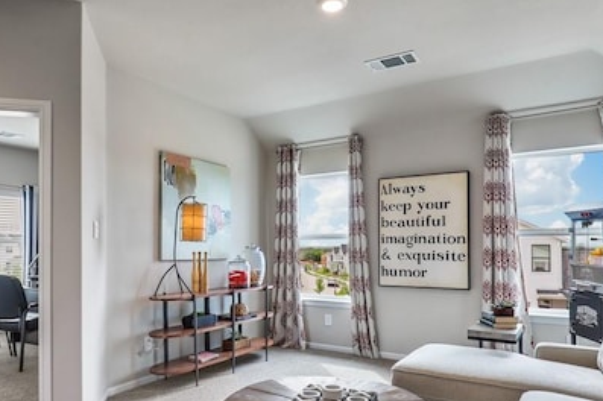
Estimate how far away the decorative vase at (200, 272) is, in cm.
410.5
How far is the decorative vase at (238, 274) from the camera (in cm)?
441.4
